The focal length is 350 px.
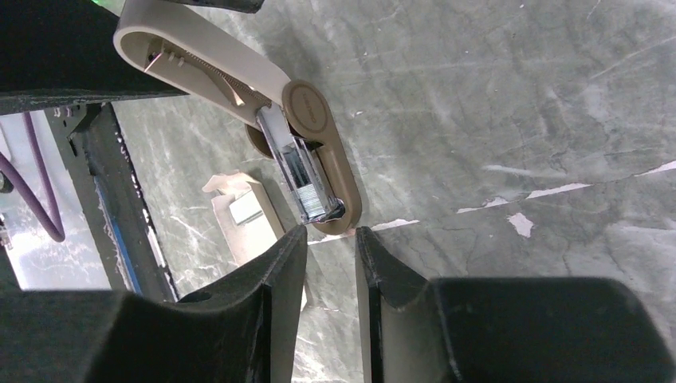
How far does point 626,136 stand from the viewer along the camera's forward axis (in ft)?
0.32

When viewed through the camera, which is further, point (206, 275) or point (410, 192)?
point (206, 275)

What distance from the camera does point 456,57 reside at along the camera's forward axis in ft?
0.39

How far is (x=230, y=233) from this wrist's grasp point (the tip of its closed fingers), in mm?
77

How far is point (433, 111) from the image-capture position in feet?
0.41

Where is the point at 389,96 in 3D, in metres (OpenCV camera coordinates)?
(0.018, -0.036, 0.134)

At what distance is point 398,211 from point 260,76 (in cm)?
7.5

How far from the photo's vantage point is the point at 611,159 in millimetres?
99

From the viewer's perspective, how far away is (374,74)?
13.6 centimetres

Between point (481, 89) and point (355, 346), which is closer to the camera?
point (481, 89)

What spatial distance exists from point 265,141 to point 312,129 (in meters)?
0.03

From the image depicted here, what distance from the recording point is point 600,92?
9.8 centimetres

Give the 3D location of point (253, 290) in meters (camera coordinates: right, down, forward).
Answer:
(-0.020, 0.023, 0.077)

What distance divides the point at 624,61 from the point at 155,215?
0.29 m

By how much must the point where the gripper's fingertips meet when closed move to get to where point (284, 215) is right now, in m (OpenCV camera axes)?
(-0.026, -0.005, 0.034)

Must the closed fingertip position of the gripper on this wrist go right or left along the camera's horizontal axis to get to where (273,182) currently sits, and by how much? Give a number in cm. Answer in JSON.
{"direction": "left", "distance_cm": 3.1}

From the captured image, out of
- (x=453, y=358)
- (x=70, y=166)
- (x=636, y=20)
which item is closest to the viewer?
(x=453, y=358)

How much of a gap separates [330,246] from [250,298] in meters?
0.10

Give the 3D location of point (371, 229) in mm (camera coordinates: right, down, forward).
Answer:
(12, 17, 153)

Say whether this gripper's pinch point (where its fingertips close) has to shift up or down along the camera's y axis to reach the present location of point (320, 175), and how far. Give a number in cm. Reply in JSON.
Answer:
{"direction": "up", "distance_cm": 2.4}

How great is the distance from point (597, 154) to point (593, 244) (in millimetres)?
28

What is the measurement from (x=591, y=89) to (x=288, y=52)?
4.67 inches

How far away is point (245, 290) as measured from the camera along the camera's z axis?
0.08 metres

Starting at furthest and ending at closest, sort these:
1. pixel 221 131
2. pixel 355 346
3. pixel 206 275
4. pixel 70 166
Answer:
pixel 70 166 → pixel 206 275 → pixel 221 131 → pixel 355 346

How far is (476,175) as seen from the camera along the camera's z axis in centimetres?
12.2

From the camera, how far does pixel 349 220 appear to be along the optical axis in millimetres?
148

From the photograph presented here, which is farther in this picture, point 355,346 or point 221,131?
point 221,131
